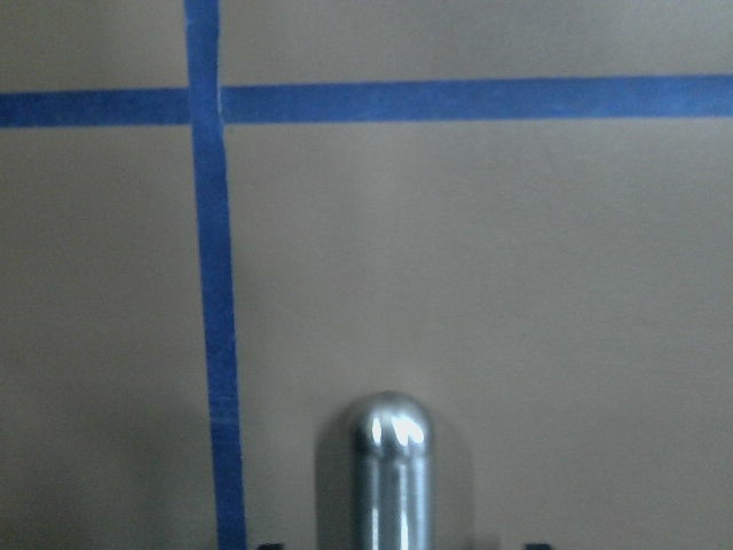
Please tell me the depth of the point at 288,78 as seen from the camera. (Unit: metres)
Close to 0.14 metres.
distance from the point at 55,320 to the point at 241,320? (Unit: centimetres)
About 6 centimetres.
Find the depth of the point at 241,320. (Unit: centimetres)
16 centimetres.
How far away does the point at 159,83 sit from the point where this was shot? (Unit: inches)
6 inches, roughly.
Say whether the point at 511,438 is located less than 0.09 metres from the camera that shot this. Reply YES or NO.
NO.
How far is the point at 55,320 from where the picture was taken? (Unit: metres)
Approximately 0.17 metres.
